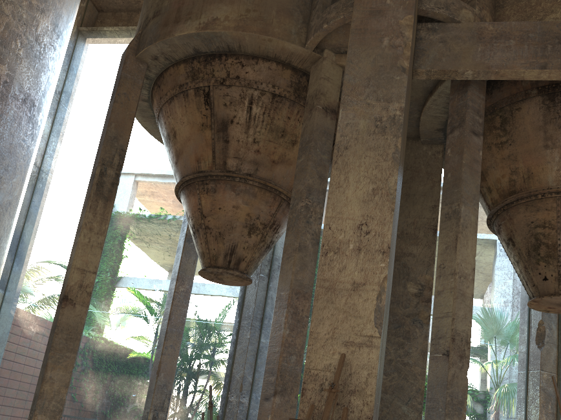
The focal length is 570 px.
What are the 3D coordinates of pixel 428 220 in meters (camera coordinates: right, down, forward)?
(2.29, 0.17, 8.82)

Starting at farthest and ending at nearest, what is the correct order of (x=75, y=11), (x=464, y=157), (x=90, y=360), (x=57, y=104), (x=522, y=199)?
1. (x=90, y=360)
2. (x=57, y=104)
3. (x=75, y=11)
4. (x=522, y=199)
5. (x=464, y=157)

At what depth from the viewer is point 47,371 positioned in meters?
6.69

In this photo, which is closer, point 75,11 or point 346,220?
point 346,220

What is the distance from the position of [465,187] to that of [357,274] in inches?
94.2

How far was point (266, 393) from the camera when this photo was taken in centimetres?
622

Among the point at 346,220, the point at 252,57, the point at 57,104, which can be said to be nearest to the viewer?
the point at 346,220

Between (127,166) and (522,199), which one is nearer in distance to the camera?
(522,199)

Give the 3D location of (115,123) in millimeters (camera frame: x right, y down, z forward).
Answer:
(-2255, -1160, 8096)

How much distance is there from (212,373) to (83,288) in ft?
108

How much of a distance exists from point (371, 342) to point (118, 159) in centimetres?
477

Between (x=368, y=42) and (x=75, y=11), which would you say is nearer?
(x=368, y=42)

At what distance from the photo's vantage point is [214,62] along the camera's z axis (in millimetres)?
8193

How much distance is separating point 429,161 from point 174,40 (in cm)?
423

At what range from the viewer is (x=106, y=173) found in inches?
308

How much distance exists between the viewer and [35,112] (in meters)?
10.6

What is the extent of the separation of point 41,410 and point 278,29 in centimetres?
560

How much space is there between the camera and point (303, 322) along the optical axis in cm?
653

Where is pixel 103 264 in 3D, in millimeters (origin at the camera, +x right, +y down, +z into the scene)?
(-13628, 4232, 43829)

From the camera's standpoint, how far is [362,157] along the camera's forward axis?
5.49 m

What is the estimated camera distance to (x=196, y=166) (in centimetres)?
838

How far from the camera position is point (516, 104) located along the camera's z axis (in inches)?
295

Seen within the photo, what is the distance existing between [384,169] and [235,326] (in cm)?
3279
